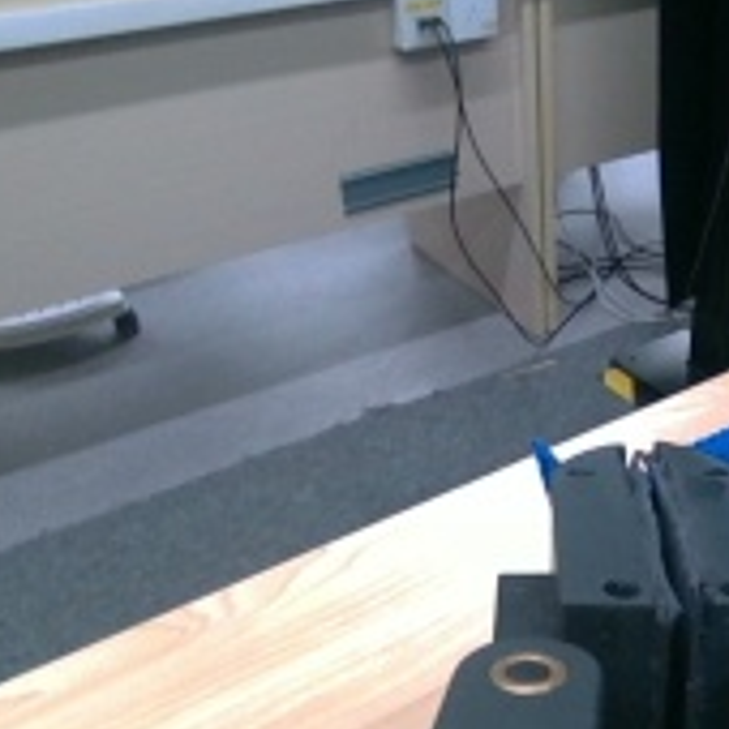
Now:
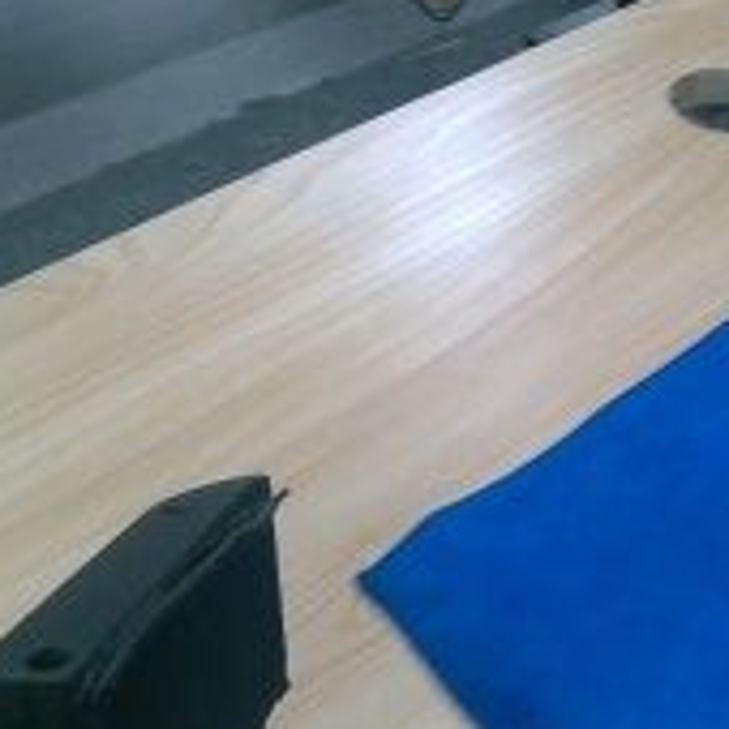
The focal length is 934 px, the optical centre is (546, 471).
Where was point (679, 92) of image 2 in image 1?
hidden
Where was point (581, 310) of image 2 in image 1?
hidden
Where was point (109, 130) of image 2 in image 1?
[254, 428]
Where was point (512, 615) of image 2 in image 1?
out of view
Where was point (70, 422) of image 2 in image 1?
out of view
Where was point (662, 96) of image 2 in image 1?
hidden
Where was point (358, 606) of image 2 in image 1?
out of view
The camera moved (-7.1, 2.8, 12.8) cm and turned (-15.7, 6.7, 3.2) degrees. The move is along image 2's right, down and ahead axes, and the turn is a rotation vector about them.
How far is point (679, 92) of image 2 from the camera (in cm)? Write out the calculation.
In image 1: hidden, so can't triangulate
Estimated depth ≈ 40.3 cm
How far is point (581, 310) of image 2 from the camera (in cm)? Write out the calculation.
In image 1: hidden, so can't triangulate
Estimated depth ≈ 31.9 cm
